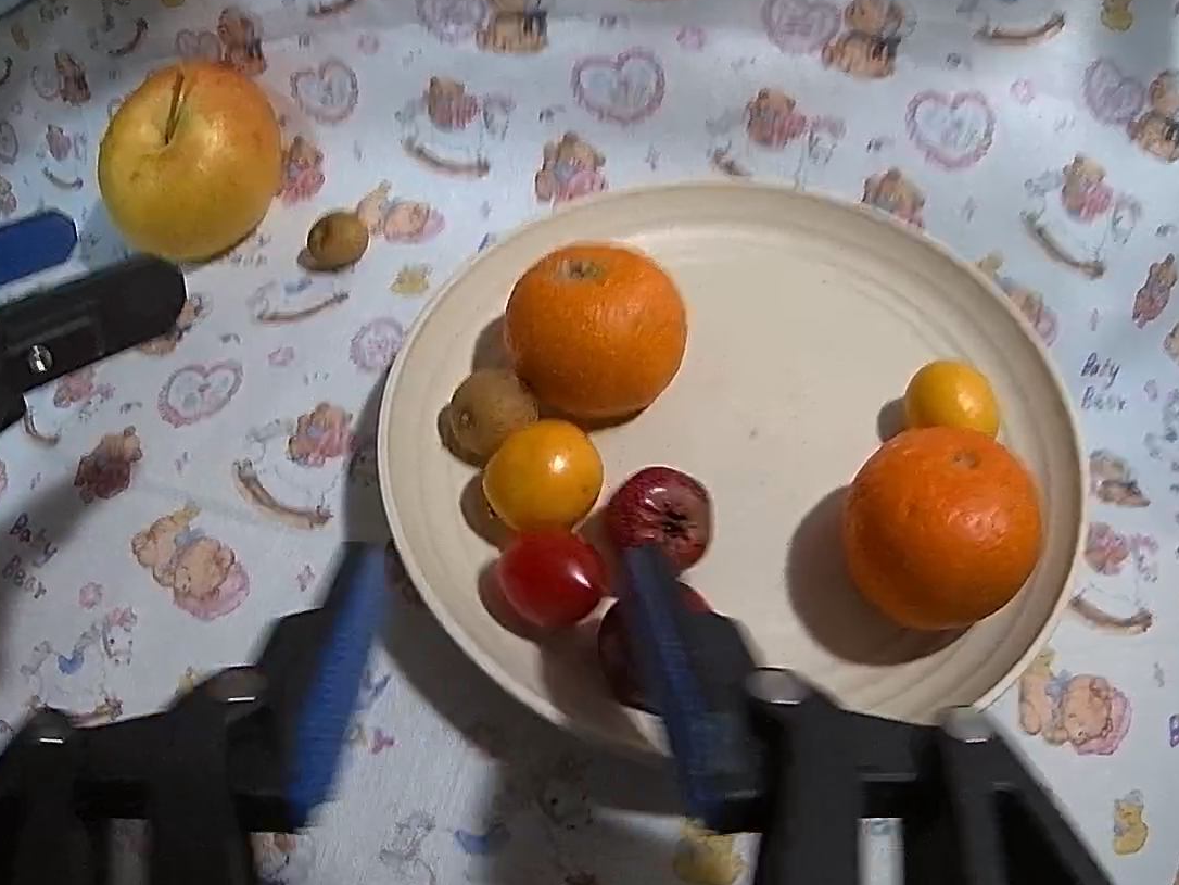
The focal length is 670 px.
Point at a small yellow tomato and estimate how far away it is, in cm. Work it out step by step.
Position in the image: (545, 475)
Edge pixels: (483, 476), (603, 476)
Apparent size = 603 - 483 = 120 px
Actual size ≈ 2.8 cm
Distance from the camera = focal length * actual size / apparent size = 670 * 2.8 / 120 = 15.6 cm
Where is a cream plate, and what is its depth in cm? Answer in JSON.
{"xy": [816, 303], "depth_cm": 20.3}
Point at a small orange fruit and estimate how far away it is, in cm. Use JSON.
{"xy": [942, 514], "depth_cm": 11.1}
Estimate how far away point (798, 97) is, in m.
0.214
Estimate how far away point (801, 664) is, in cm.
13.3
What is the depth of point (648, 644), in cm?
9.1
